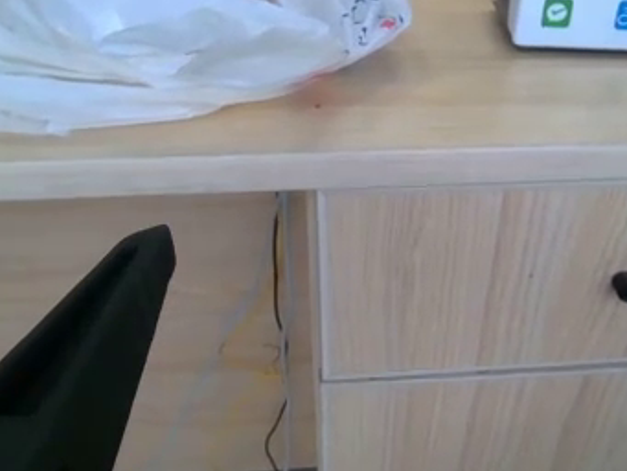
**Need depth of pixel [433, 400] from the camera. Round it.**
Around 40 centimeters.

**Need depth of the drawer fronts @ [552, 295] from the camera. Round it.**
Around 34 centimeters.

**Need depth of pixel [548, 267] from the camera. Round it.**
Around 33 centimeters.

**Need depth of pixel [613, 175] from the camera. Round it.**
Around 29 centimeters.

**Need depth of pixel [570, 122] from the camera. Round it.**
Around 30 centimeters.

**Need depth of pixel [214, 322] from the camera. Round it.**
Around 92 centimeters.

